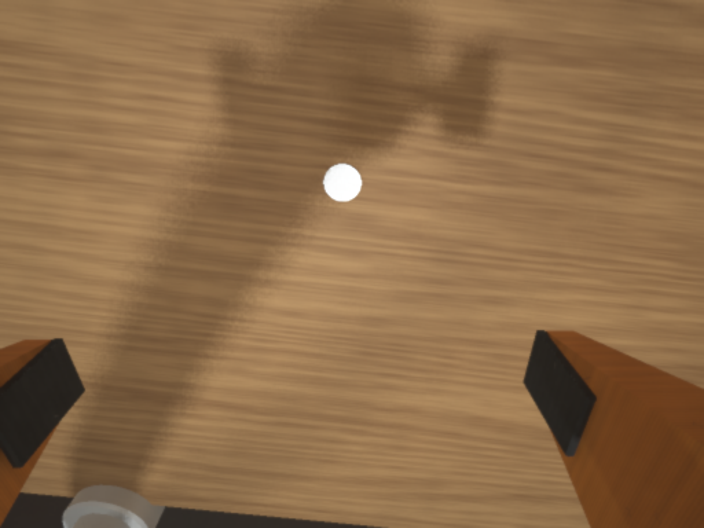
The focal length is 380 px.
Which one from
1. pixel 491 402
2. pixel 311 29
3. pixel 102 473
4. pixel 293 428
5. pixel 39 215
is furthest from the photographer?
pixel 102 473

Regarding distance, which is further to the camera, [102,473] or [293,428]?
[102,473]

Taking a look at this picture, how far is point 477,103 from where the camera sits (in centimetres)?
22.4

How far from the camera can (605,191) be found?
0.801ft

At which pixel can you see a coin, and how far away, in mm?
(343, 182), 244 mm

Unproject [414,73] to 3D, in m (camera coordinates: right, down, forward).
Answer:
(0.036, -0.111, 0.218)

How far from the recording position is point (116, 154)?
9.58 inches

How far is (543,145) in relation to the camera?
23.3 centimetres

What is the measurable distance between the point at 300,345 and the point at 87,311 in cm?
17.0

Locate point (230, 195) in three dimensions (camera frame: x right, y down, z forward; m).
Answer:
(-0.082, -0.046, 0.253)

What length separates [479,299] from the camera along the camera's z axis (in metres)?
0.281

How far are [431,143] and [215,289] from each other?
0.187 meters

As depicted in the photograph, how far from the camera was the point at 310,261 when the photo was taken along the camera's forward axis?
27.2 cm

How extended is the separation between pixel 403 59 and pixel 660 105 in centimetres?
15.4

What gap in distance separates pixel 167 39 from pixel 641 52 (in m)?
0.268

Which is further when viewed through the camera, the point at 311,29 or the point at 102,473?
the point at 102,473

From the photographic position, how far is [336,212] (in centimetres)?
25.5

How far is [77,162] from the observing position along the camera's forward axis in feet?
0.808
